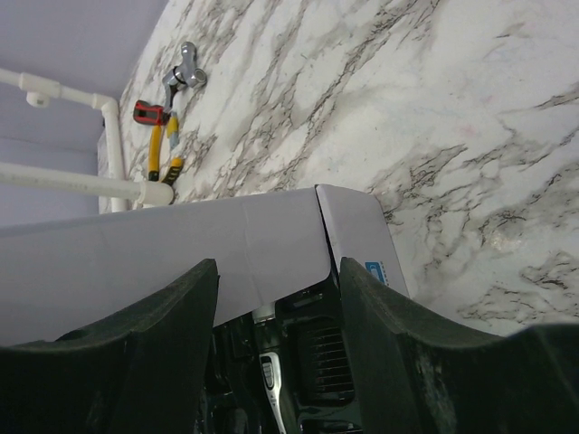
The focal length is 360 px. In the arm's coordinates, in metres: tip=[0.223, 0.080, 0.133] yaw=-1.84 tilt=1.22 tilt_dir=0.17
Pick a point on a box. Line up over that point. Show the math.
Box: pixel (69, 273)
Going straight down, the gripper lands at: (426, 266)
Error right in the image ≈ -0.017 m
Error up in the image ≈ -0.003 m
Image right, in the arm's axes = (cos(yaw), sin(yaw)) = (cos(-1.84), sin(-1.84)) = (-0.266, -0.964)
Image up, in the arm's axes = (-sin(yaw), cos(yaw)) = (0.964, -0.266)
Move = error right * image right + error up * image up = -0.017 * (-0.266, -0.964) + (-0.003) * (0.964, -0.266) = (0.002, 0.017) m
Target = tip + move = (0.223, 0.080) + (0.002, 0.017) = (0.225, 0.097) m
Length of the move = sqrt(0.002^2 + 0.017^2) = 0.017 m
Already lined up (within 0.02 m)? 0.017 < 0.02, so yes
